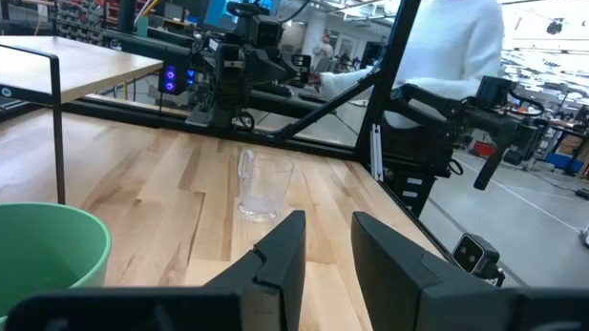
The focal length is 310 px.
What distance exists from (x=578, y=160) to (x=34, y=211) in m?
5.57

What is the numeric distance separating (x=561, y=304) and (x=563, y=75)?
214.68 inches

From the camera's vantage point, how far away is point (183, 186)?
19.13 inches

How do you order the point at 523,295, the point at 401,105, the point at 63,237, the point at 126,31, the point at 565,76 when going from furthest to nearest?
1. the point at 565,76
2. the point at 126,31
3. the point at 401,105
4. the point at 63,237
5. the point at 523,295

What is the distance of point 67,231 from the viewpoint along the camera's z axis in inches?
7.35

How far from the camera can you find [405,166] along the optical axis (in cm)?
92.1

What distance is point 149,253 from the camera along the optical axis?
335 millimetres

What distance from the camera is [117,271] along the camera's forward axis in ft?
0.99

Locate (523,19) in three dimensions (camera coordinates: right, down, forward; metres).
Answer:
(3.115, -1.985, 4.117)

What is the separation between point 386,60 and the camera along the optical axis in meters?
0.74

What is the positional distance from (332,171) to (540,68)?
4912 millimetres

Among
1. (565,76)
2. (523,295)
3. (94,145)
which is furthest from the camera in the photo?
(565,76)

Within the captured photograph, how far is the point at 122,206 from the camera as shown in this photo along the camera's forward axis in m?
0.41

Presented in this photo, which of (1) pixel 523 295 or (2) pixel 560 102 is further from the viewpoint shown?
(2) pixel 560 102

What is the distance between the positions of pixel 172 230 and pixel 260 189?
0.12 m

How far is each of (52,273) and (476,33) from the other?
3.553 ft

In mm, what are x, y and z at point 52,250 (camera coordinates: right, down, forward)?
(-147, 52, 189)

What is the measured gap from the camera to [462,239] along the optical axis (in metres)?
0.47

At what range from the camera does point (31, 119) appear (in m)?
0.60

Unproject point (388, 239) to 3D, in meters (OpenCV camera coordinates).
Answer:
(0.024, 0.019, 0.080)

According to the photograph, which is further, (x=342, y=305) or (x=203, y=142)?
(x=203, y=142)

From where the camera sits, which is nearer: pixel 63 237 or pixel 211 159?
pixel 63 237

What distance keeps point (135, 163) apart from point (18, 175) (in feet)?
0.48
